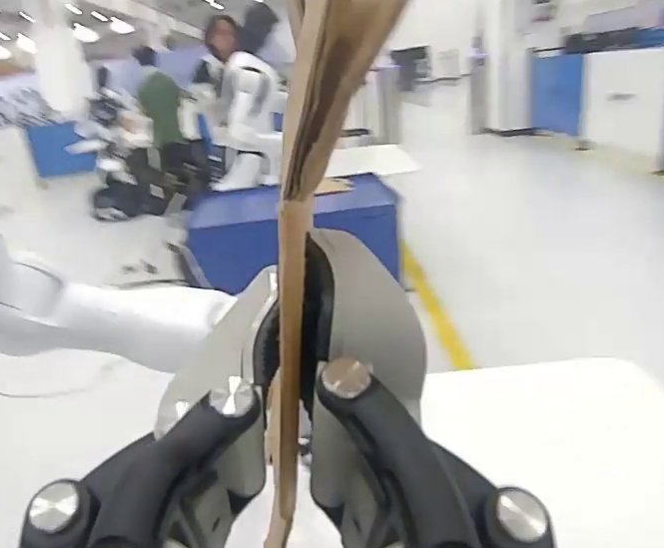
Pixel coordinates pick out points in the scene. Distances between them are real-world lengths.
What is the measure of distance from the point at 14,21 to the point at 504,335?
6.65m

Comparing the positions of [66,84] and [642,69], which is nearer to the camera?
[642,69]

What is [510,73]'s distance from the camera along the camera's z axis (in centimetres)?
570.8

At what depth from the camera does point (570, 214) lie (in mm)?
3914

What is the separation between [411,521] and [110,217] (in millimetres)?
4937

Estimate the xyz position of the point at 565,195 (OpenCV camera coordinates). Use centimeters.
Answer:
(208.3, -69.0, 444.6)

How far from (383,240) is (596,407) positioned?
77.2cm

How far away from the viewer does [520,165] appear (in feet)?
18.11

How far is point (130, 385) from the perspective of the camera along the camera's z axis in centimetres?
221.8

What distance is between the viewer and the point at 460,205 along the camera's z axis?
4308mm

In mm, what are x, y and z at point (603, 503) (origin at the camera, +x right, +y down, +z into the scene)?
(317, 267, 586)

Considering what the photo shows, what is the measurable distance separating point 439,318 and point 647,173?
3.63 metres

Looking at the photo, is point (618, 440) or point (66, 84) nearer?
point (618, 440)

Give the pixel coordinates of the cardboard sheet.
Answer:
(322, 89)

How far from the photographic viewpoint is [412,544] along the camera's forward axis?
6.5cm

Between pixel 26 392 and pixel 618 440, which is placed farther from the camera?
pixel 26 392

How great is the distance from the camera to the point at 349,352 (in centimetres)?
10.1

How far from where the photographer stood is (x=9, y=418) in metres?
1.95
